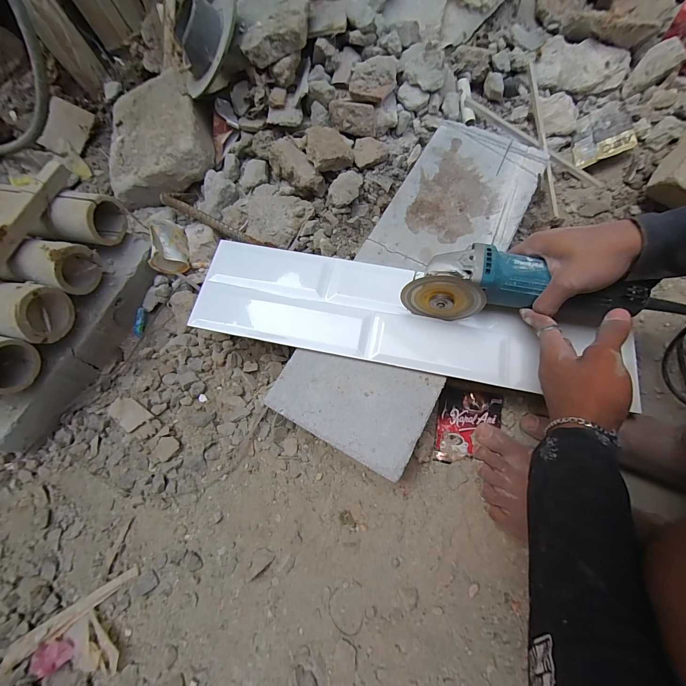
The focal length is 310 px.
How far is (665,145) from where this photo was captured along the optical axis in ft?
1.766

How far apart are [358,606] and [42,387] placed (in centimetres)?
52.9

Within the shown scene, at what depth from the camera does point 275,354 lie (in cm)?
49.2

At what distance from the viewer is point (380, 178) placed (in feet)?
1.901

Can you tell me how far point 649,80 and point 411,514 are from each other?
2.785 ft

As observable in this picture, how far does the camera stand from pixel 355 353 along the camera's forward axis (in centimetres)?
41.5

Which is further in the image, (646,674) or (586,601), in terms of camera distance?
(586,601)

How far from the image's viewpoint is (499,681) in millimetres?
333

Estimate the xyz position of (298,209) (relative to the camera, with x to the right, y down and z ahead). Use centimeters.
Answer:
(-7.9, -23.6, 54.6)

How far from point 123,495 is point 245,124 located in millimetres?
661

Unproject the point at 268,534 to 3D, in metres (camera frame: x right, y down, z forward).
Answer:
(-0.098, 0.251, 0.405)

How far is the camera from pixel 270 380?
49.2cm

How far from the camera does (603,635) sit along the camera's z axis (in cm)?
17.0

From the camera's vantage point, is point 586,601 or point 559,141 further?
point 559,141

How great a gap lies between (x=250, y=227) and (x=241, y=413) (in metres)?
0.328

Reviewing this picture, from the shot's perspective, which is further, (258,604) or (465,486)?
(465,486)

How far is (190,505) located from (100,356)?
0.981ft

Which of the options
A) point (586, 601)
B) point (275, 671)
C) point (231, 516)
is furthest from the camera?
point (231, 516)

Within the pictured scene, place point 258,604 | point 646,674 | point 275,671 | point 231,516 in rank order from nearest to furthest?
point 646,674 < point 275,671 < point 258,604 < point 231,516

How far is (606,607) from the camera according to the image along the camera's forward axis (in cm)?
17.8

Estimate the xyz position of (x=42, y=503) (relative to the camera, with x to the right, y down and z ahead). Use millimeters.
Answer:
(-429, 229, 441)

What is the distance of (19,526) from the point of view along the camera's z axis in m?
0.435

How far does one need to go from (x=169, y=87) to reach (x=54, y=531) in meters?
0.792
